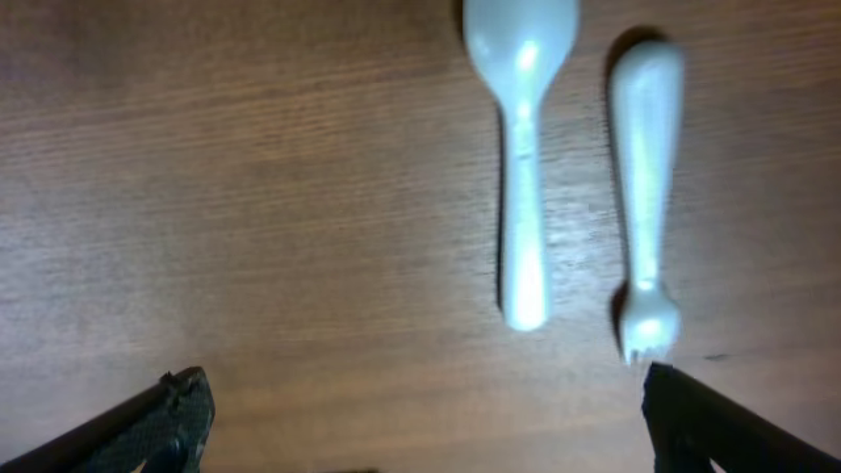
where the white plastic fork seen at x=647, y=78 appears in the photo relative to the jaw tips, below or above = above
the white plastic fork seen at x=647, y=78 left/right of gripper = right
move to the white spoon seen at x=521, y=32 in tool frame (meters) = right 0.031, up 0.074 and forward 0.068
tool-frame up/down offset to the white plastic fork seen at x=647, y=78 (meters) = up 0.060
